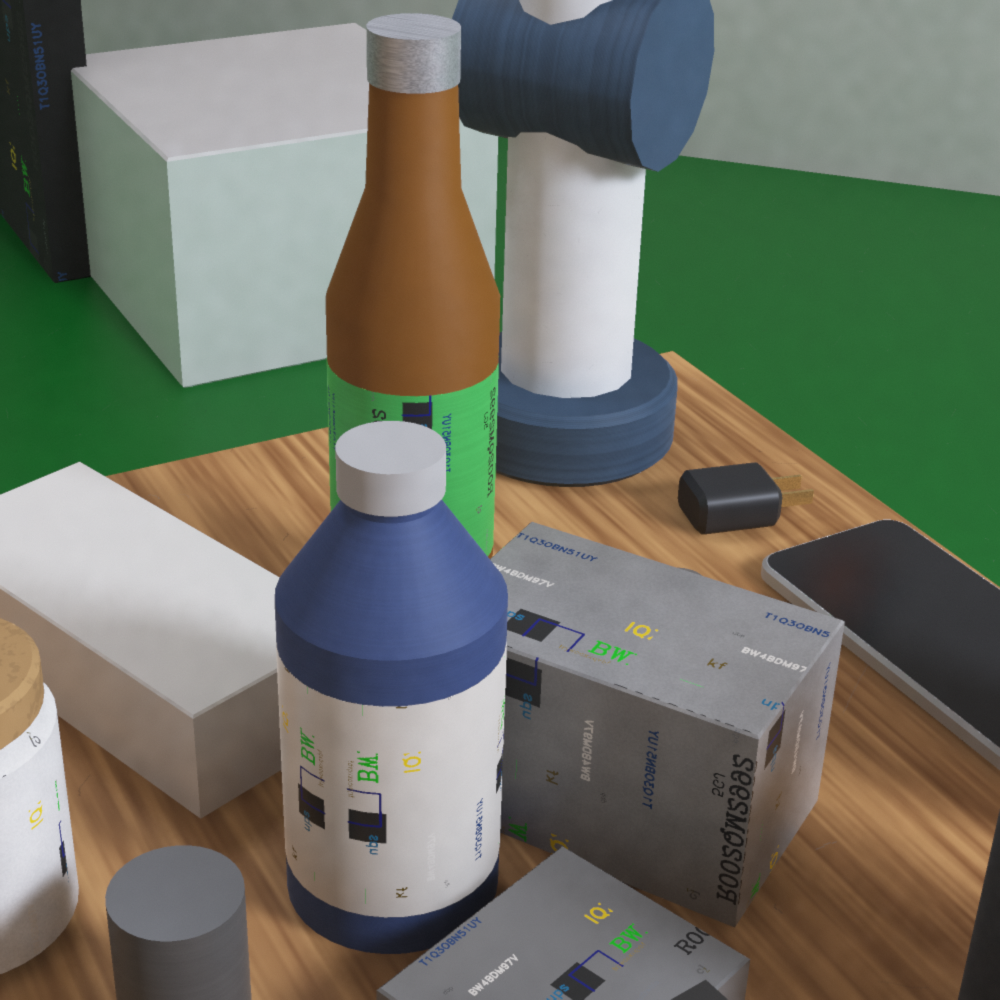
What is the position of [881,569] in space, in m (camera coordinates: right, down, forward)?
(0.152, 0.028, 0.708)

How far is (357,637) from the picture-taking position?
1.565 feet

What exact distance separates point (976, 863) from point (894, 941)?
49mm

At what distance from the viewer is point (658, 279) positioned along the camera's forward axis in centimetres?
290.6

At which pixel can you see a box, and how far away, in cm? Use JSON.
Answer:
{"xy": [659, 719], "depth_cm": 52.2}

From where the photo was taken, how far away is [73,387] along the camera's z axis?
2.518 meters

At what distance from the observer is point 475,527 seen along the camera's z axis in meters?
0.633

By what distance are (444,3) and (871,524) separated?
9.387ft

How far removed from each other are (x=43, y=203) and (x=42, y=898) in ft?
7.857

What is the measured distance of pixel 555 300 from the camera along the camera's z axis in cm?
74.9

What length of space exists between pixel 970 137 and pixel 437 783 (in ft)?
9.770

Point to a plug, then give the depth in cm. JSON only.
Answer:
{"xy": [737, 497], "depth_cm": 73.5}

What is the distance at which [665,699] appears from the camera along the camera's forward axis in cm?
52.0

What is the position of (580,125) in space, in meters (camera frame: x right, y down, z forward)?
(0.032, -0.147, 0.698)

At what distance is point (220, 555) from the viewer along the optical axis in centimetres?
64.0

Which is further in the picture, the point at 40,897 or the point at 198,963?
the point at 40,897

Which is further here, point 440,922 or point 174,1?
point 174,1

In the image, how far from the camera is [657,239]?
3.054 meters

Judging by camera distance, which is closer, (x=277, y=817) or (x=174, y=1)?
(x=277, y=817)
